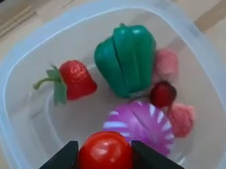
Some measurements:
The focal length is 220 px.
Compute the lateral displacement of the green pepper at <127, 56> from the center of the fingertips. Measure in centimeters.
1.9 cm to the right
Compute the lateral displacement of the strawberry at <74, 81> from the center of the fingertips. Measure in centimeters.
2.1 cm to the left
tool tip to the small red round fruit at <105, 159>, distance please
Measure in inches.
0.7 in
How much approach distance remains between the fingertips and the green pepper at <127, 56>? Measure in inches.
2.9 in
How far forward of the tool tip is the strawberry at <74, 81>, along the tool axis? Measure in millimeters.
76 mm
